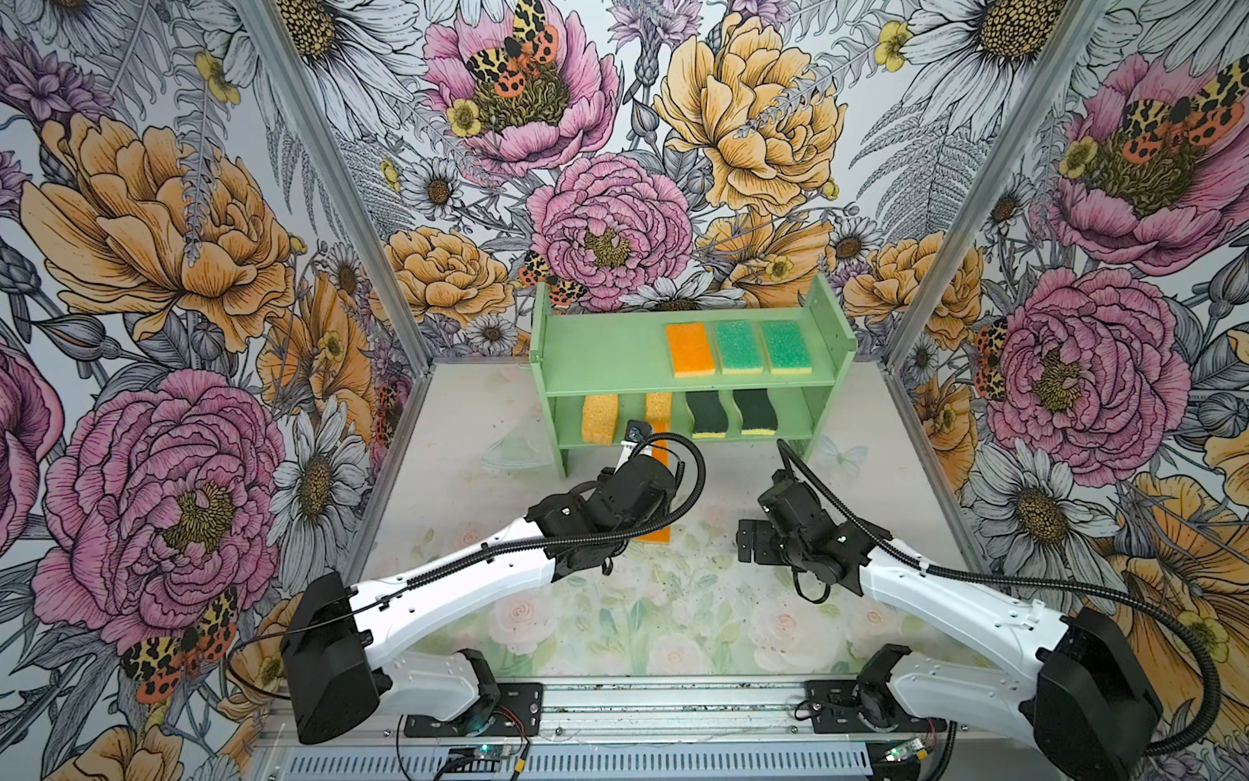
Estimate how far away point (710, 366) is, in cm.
83.6
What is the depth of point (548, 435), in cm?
89.7
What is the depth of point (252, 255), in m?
0.729
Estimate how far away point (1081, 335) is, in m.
0.760
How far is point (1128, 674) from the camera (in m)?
0.427
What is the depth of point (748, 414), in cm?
95.2
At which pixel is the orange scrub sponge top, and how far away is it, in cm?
(692, 356), 84.2 cm
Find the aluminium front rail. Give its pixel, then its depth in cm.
(608, 709), 76.5 cm
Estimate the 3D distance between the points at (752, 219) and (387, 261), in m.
0.777
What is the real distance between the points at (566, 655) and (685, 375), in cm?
49.8
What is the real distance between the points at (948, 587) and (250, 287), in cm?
98.0
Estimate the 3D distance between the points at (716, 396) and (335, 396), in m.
0.724
